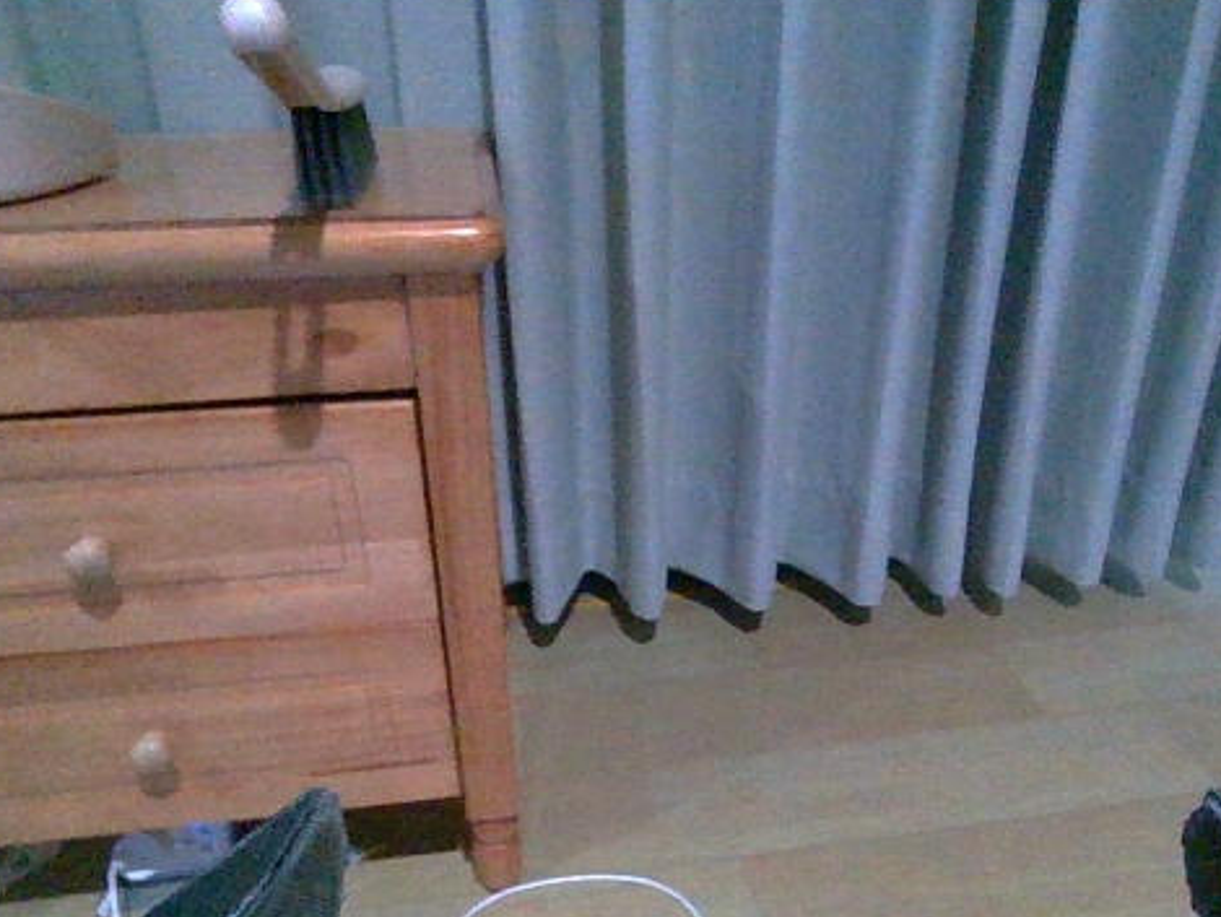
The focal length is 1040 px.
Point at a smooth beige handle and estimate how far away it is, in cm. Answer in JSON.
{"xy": [149, 754], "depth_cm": 63.5}
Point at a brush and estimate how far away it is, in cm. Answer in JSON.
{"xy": [336, 154], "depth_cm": 63.8}
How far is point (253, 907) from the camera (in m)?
0.08
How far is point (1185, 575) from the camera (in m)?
1.26
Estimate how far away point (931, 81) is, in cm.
84.8
